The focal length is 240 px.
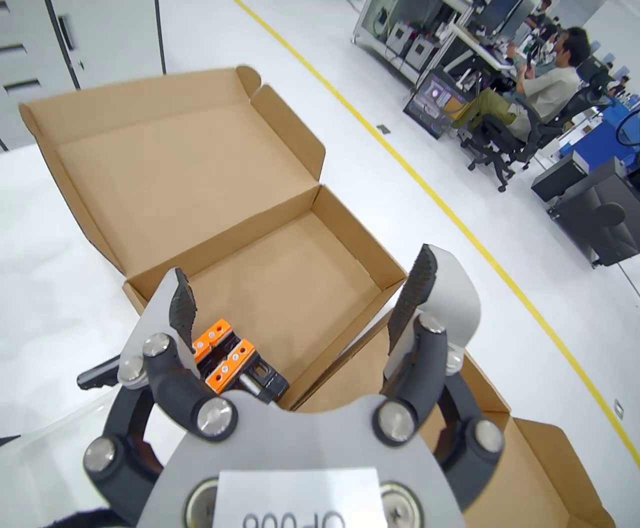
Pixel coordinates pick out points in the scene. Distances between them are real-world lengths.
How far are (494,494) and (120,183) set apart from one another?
60.0 cm

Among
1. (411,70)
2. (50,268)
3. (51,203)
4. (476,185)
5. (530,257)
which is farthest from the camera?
(411,70)

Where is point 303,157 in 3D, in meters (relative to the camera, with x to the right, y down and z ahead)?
(-0.013, -0.162, 0.403)

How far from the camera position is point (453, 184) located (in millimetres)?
2051

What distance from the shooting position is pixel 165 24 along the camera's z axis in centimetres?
185.0

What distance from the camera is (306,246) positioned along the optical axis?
419mm

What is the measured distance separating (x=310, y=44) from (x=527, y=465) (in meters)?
3.282

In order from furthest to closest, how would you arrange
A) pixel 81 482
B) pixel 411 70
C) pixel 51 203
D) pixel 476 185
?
1. pixel 411 70
2. pixel 476 185
3. pixel 51 203
4. pixel 81 482

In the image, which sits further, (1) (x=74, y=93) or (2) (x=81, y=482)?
(1) (x=74, y=93)

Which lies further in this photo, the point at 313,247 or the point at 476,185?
the point at 476,185

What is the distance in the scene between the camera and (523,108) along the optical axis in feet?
6.074

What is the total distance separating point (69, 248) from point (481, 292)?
6.338ft

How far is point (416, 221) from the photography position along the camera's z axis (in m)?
1.687

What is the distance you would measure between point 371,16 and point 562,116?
2.302 metres

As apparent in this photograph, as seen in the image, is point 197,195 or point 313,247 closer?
point 197,195

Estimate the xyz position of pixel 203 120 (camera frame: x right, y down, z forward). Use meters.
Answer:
(-0.171, -0.213, 0.379)

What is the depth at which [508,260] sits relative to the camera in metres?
1.804

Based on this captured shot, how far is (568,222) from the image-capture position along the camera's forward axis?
7.466ft

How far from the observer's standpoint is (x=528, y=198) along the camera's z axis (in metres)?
2.382

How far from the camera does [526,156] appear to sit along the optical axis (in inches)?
79.98

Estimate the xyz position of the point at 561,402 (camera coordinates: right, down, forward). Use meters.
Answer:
(1.562, 0.919, 1.344)

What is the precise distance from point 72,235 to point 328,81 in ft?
8.170

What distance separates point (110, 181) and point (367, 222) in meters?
1.399
